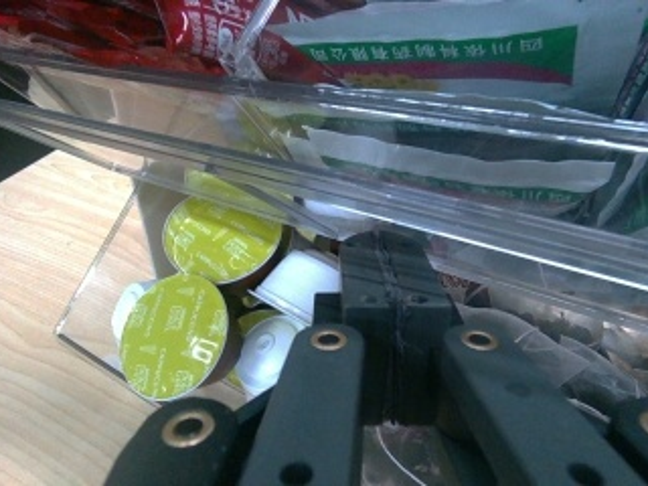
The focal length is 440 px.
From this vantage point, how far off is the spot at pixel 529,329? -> 17.1 cm
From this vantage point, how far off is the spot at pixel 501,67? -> 8.7 cm
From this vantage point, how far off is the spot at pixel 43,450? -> 25.3 cm
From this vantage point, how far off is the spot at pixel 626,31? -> 7.3 cm
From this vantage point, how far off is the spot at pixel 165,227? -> 21.9 cm
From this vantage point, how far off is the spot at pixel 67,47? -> 11.2 cm
